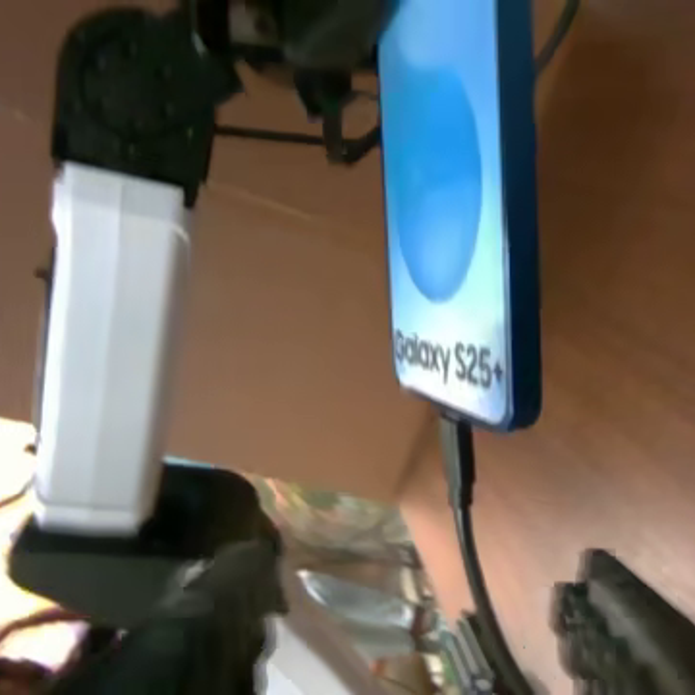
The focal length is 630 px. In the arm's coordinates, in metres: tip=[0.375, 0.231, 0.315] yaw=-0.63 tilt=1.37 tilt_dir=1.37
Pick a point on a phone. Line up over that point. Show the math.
Phone: at (454, 41)
Going straight down, the gripper lands: right of the picture
Error right in the picture ≈ 0.031 m, ignoring height (the point only appears left of the landing spot because of the viewpoint)
Error up in the picture ≈ 0.103 m
Picture right, in the arm's axes = (cos(yaw), sin(yaw)) = (cos(-0.63), sin(-0.63)) = (0.808, -0.589)
Picture up, in the arm's axes = (-sin(yaw), cos(yaw)) = (0.589, 0.808)
Move = error right × picture right + error up × picture up = 0.031 × (0.808, -0.589) + 0.103 × (0.589, 0.808) = (0.086, 0.065) m
Goal = tip + move = (0.375, 0.231) + (0.086, 0.065) = (0.461, 0.296) m
Length of the move = √(0.086² + 0.065²) = 0.108 m
Lined up before moving (within 0.02 m)? 0.108 ≥ 0.02, so no
